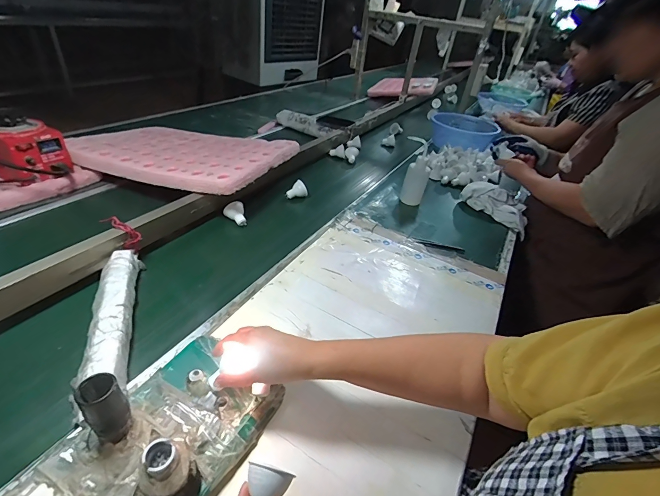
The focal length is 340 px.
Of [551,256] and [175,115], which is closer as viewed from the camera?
[551,256]

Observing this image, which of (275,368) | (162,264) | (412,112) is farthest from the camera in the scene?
(412,112)

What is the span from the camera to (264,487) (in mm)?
311

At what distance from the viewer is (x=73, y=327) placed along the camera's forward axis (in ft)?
1.711

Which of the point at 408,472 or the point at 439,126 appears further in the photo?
the point at 439,126

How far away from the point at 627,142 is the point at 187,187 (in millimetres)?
930

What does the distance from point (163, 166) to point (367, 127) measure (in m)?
0.935

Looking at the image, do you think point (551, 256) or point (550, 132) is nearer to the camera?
point (551, 256)

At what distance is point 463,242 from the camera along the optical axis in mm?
875

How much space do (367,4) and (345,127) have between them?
0.903 m

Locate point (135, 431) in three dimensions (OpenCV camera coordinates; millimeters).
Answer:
(-210, 199, 371)

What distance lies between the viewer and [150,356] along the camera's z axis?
0.505 m

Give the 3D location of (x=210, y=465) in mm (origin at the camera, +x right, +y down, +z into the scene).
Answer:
(-131, 238, 375)

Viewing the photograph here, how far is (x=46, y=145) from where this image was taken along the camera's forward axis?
0.788 metres

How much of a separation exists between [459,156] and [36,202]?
4.132ft

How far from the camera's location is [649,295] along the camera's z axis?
848 mm

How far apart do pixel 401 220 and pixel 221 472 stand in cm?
69.8

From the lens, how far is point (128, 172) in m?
0.809

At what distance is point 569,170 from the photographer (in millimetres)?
902

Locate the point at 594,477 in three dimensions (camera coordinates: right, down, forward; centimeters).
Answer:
(15.5, 13.4, 20.1)

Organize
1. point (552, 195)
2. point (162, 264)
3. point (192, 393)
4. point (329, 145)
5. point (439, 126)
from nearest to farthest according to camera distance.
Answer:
1. point (192, 393)
2. point (162, 264)
3. point (552, 195)
4. point (329, 145)
5. point (439, 126)

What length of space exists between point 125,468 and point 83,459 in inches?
2.04

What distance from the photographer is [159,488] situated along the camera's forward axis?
12.38 inches
